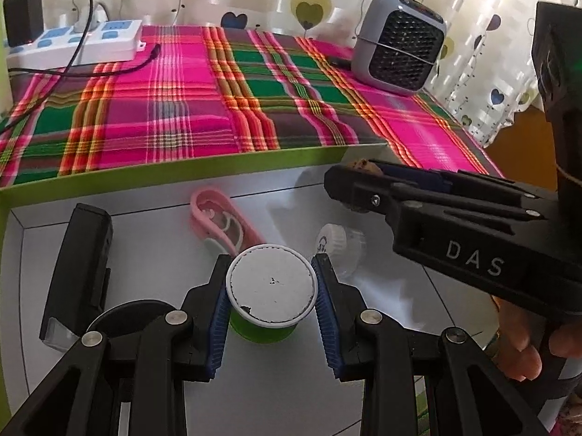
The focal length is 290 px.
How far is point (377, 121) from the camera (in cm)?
28.3
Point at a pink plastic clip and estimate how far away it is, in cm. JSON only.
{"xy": [219, 223], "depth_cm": 13.8}
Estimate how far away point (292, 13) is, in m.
0.42
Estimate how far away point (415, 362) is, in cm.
6.0
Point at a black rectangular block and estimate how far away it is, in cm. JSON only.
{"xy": [80, 260], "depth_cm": 9.5}
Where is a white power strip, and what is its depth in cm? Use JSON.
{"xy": [87, 44], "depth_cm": 22.1}
